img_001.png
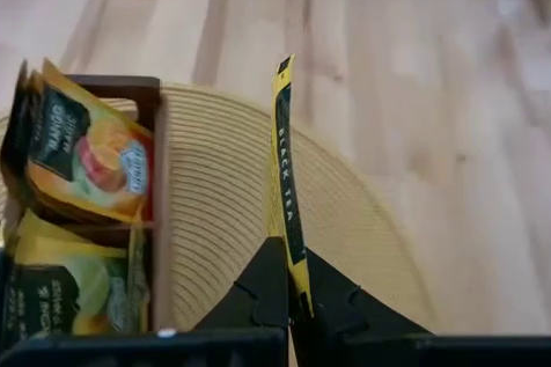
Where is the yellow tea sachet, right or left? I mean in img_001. left
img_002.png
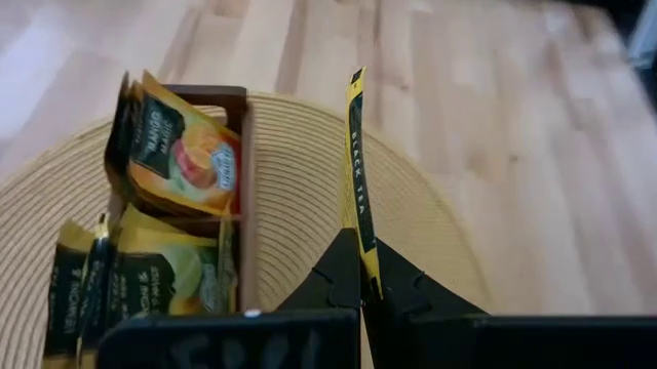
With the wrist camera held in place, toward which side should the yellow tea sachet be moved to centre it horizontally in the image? right
